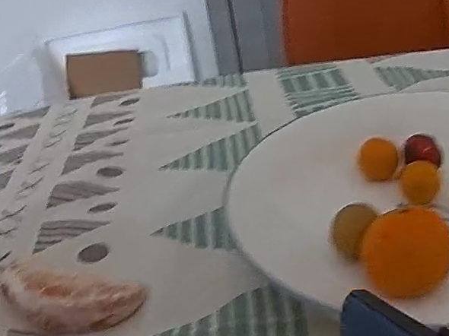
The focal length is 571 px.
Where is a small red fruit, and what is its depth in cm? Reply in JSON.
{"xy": [422, 150], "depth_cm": 29.3}
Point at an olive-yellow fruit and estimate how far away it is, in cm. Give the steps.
Pixel: (351, 229)
Edge pixels: (338, 253), (362, 203)
Size in the image = √((362 - 338)² + (253 - 203)²) = 55 px
Physical size ≈ 2.6 cm
Distance = focal length · physical size / size in the image = 571 · 2.6 / 55 = 27.0 cm
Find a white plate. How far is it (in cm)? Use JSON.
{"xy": [266, 187], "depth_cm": 29.1}
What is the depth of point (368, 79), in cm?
45.9
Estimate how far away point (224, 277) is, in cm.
27.5
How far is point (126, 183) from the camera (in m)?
0.383
